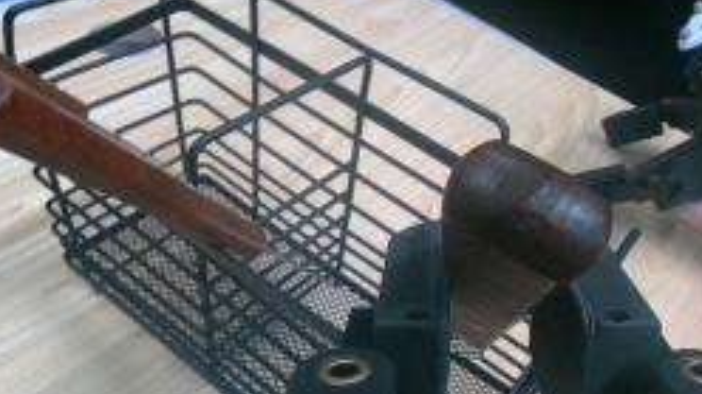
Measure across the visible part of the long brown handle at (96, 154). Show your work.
True span ≈ 1.1 cm
Edge pixels: (81, 182), (109, 133)
Span in the image = √((109 - 81)² + (182 - 133)²) = 56 px
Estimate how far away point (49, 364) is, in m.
0.270
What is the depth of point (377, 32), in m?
0.508
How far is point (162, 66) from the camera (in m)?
0.427
